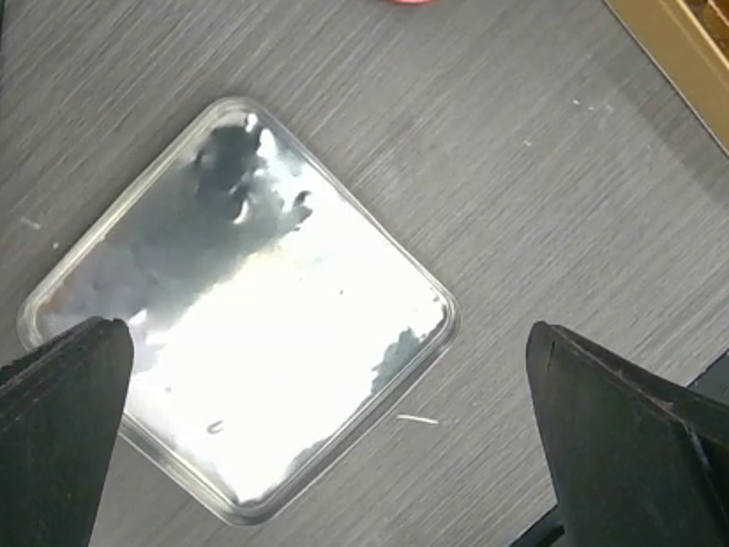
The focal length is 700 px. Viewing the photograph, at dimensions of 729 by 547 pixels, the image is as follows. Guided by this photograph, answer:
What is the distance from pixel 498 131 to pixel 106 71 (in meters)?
0.213

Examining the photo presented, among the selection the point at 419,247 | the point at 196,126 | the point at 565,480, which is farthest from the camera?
the point at 419,247

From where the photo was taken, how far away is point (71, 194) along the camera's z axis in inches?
14.49

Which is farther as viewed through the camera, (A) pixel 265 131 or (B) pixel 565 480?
(A) pixel 265 131

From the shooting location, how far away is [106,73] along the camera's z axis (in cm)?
35.8

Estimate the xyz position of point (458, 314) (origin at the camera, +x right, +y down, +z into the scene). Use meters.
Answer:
(0.053, 0.023, 0.397)

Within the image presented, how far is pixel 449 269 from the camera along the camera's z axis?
15.49 inches

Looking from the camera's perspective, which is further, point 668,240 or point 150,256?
point 668,240

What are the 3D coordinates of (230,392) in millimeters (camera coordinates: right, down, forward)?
(-77, 68, 396)

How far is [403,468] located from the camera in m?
0.415

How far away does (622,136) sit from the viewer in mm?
387

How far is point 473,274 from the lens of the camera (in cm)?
39.5

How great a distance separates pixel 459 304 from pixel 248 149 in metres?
0.147

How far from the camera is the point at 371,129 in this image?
0.375 metres

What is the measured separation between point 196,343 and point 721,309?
305 mm

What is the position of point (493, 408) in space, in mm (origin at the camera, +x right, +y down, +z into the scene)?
(75, 79, 412)

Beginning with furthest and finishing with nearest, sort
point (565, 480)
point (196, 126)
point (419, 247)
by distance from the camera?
point (419, 247) → point (196, 126) → point (565, 480)

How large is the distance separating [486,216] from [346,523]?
0.200 m

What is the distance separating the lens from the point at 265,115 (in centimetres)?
36.6

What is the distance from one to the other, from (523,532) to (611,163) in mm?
227

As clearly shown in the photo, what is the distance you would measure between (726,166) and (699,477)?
1.194ft

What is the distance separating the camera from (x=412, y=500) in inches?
16.50
